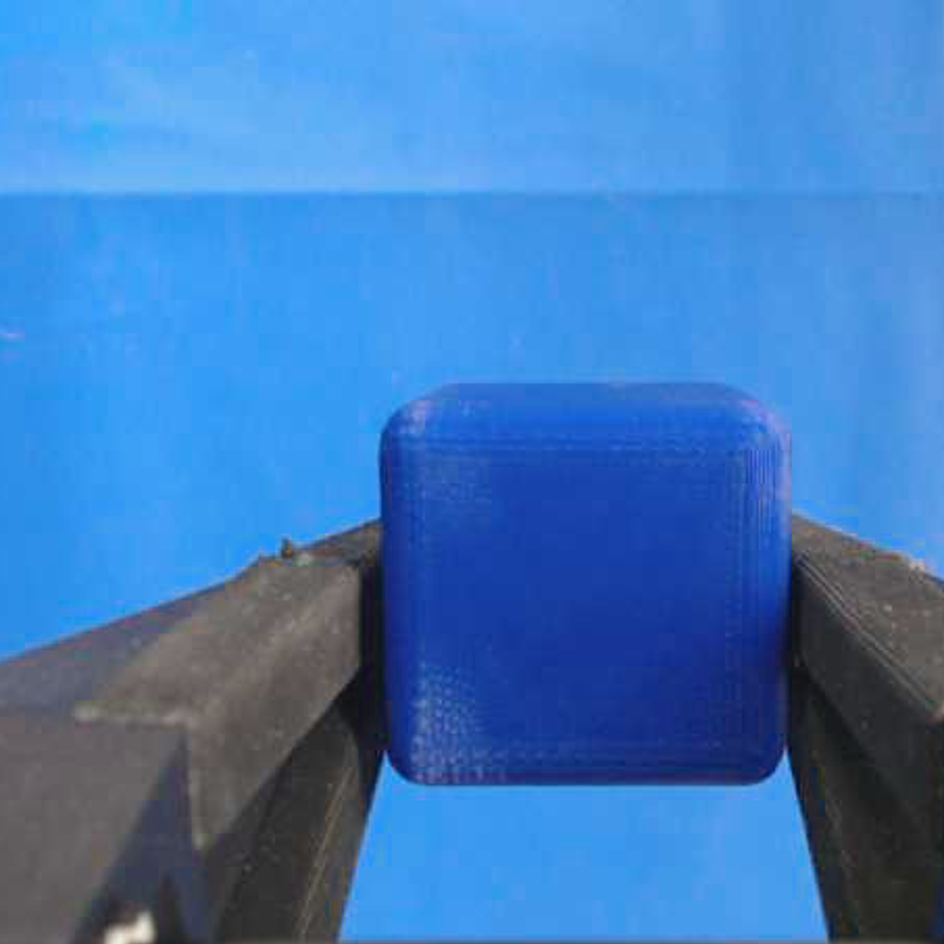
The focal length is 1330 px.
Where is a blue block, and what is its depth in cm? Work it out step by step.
Location: (584, 584)
Edge pixels: (382, 583), (790, 583)
Apparent size = 790 − 382 = 408 px
True size ≈ 4.1 cm
Distance = focal length × true size ÷ apparent size = 1330 × 4.1 ÷ 408 = 13.4 cm
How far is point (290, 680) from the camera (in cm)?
12.1
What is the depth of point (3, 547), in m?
0.348
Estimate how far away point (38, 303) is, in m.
0.350
